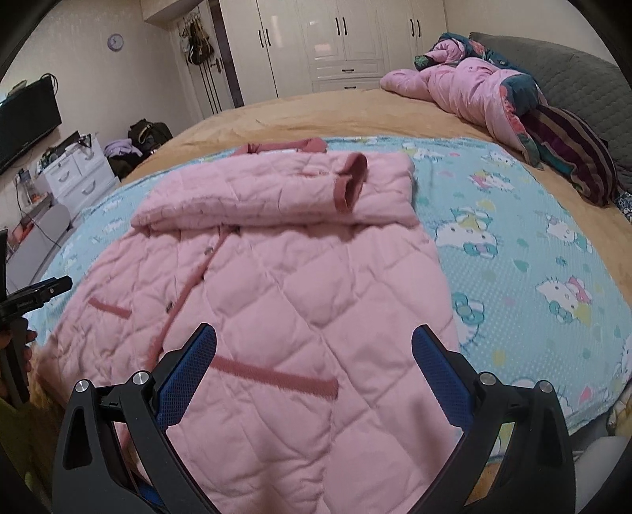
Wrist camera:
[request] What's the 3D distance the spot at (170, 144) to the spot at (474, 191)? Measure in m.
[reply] approx 1.349m
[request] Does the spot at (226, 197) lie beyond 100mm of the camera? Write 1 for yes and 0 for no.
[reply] 1
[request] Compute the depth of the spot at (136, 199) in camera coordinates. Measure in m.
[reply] Somewhere near 0.573m.
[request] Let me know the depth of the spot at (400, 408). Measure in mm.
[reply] It's 133mm away.
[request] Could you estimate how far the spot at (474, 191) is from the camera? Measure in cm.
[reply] 35.6cm from the camera.
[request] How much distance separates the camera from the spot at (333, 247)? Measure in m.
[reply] 0.261m, roughly.
